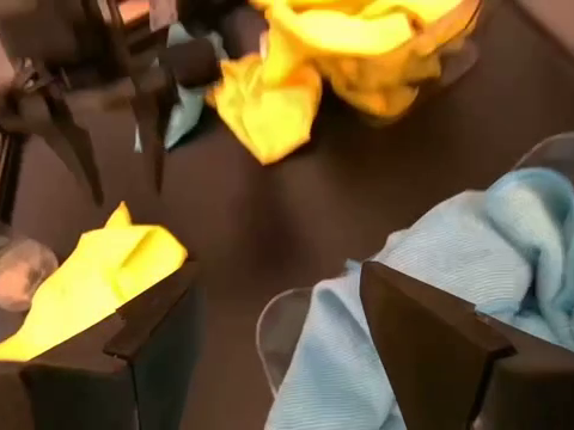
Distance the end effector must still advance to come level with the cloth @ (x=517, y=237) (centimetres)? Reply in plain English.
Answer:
Projected onto the approach axis, the distance from the fingertips to the cloth @ (x=517, y=237) comes to 8.1 cm.
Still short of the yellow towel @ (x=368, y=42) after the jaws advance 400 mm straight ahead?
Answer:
no
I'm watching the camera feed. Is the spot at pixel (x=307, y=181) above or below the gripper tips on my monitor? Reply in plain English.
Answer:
The spot at pixel (x=307, y=181) appears above the gripper tips in the frame.
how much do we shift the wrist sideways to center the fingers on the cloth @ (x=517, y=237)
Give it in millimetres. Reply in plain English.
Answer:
The off-center distance of the cloth @ (x=517, y=237) from the gripper centerline is 123 mm to the right.
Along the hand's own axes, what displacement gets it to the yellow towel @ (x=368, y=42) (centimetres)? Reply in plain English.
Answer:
The TCP reaches the yellow towel @ (x=368, y=42) after a tool-frame translation of 9.2 cm to the right, 8.5 cm up and 26.7 cm forward.
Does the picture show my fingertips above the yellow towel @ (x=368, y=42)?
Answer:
No.
